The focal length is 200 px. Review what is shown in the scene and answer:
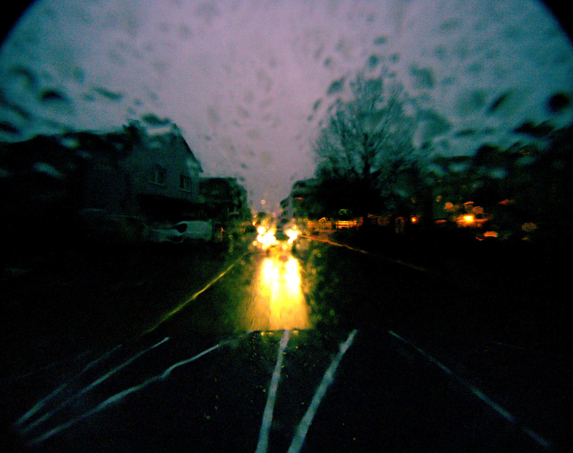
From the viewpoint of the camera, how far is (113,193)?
1231cm

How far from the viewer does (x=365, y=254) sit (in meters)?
10.6

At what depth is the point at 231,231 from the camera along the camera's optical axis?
1156 inches

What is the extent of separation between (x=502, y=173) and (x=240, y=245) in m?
30.3

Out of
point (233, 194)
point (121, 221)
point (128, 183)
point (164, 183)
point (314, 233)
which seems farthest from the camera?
point (233, 194)

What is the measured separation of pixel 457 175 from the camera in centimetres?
3140

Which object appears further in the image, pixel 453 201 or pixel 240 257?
pixel 453 201

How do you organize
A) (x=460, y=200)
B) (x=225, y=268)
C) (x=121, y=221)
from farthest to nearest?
(x=460, y=200)
(x=121, y=221)
(x=225, y=268)

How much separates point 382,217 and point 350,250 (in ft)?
18.6

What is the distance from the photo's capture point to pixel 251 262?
31.0 feet

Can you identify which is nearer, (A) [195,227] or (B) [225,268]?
(B) [225,268]

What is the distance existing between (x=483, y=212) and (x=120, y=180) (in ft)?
128

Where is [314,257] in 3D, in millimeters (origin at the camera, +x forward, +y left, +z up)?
(10088, -1355, -1457)

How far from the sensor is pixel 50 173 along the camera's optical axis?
13413 mm

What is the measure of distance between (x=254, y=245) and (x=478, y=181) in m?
33.9

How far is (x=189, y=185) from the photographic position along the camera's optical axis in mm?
17440

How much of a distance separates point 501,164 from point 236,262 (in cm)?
3161

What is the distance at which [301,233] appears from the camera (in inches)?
1264

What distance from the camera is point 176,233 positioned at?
10.9 meters

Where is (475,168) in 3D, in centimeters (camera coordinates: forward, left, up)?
(2900, -2713, 861)

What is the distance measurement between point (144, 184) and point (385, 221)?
1732cm

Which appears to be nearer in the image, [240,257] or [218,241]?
[240,257]

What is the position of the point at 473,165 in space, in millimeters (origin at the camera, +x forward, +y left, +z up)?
(30808, -28480, 9732)
